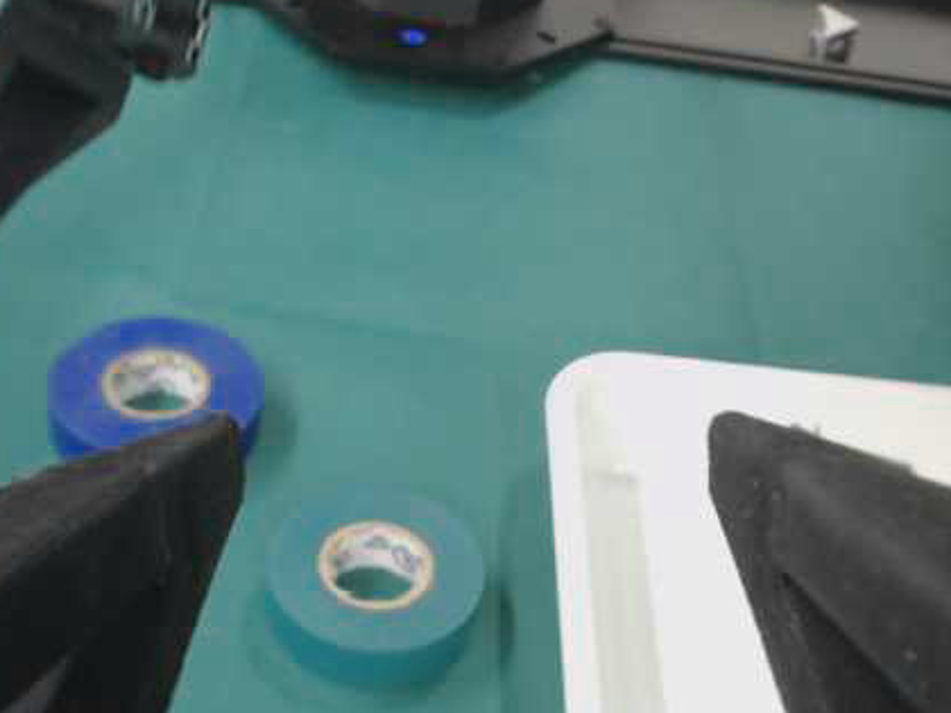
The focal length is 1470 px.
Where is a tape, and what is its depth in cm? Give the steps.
Position in the image: (139, 379)
Edges: (48, 391), (263, 383)
Size in the image = √((263 − 48)² + (391 − 383)²) = 215 px
True size ≈ 7.2 cm
Depth = focal length × true size ÷ size in the image = 1470 × 7.2 ÷ 215 = 49.2 cm
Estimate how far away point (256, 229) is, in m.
0.605
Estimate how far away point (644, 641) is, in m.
0.483
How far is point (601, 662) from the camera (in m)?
0.432
